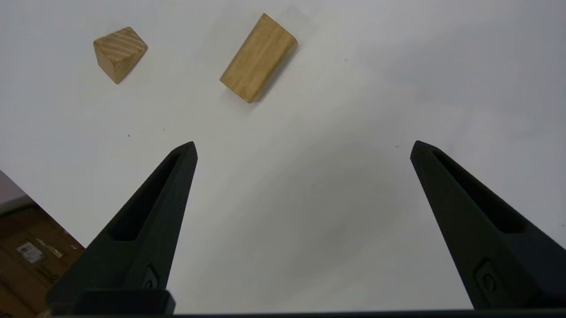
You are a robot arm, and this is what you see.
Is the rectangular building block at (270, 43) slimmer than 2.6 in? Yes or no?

Yes

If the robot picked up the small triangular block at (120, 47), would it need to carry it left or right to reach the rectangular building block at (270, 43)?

Right

